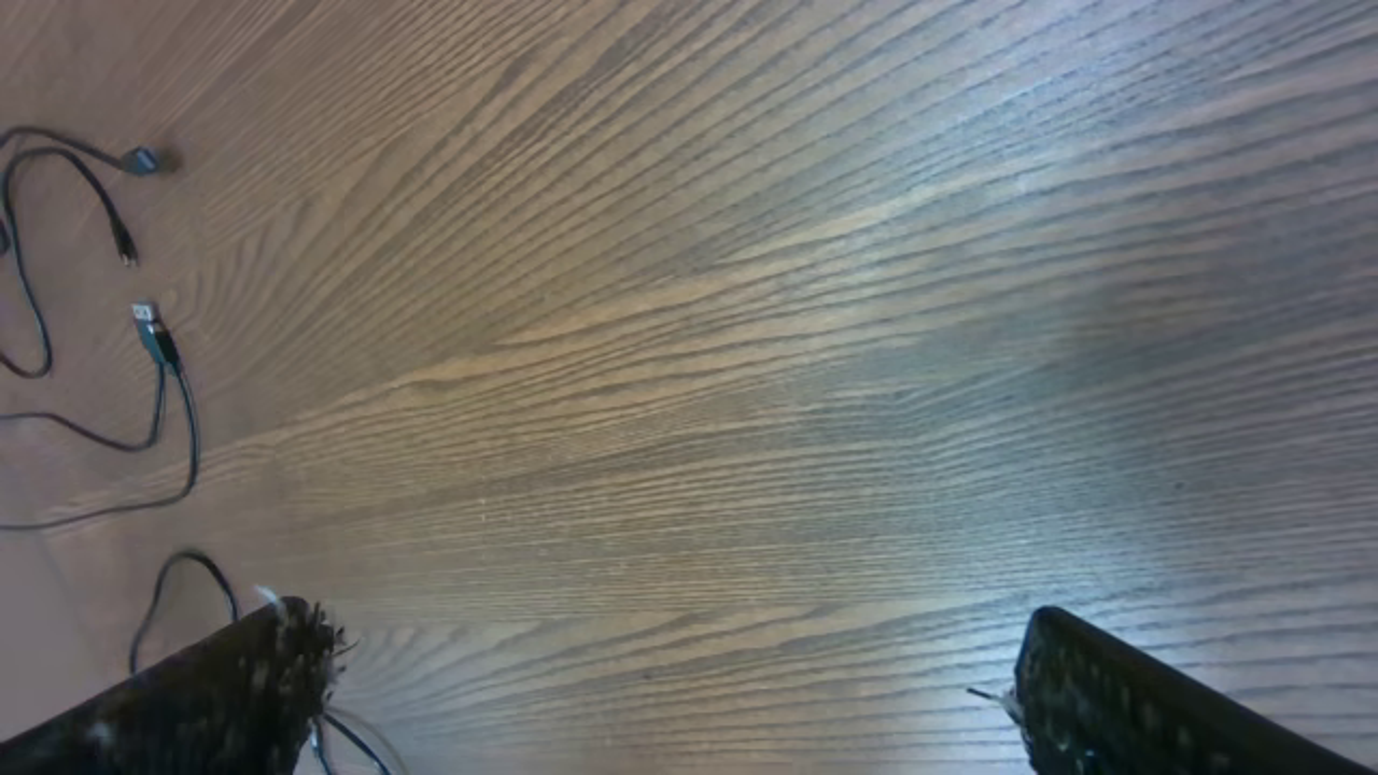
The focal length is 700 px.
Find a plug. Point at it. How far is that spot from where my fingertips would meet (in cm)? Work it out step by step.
Where the fingertips would meet: at (681, 641), depth ≈ 9.5 cm
Plug: at (156, 336), depth ≈ 53.0 cm
Ahead = object depth - fingertip depth = 53.0 - 9.5 = 43.5 cm
Right of the fingertips ≈ -40.3 cm
Down from the fingertips ≈ -7.1 cm
Total distance = √(ahead² + right² + down²) = √(43.5² + (-40.3)² + (-7.1)²) = 59.7 cm
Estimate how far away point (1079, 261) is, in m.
0.24
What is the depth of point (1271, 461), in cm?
22.6
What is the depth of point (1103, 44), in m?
0.22
